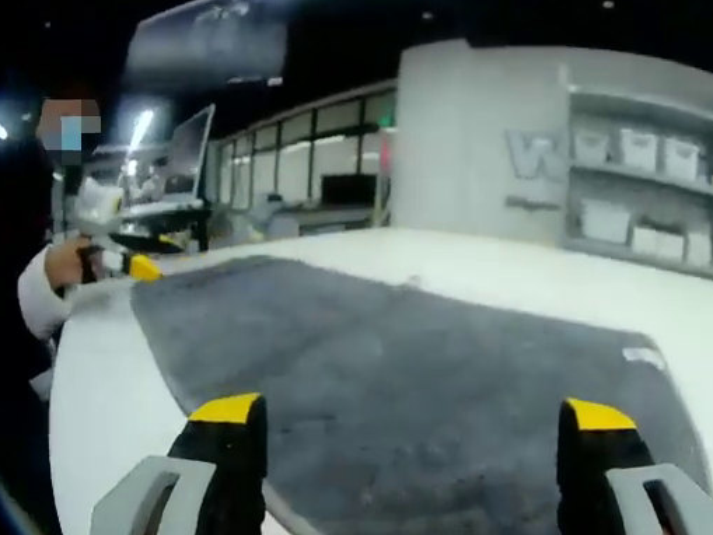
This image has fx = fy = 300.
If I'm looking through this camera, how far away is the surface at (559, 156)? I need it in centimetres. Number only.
201.3
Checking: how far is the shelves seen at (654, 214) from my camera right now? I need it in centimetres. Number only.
149.6
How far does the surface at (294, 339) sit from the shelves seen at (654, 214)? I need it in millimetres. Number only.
2835
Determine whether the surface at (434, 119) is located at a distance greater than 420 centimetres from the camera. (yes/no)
No.
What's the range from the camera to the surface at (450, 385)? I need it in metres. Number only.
0.199
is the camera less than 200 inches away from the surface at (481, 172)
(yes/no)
Yes.
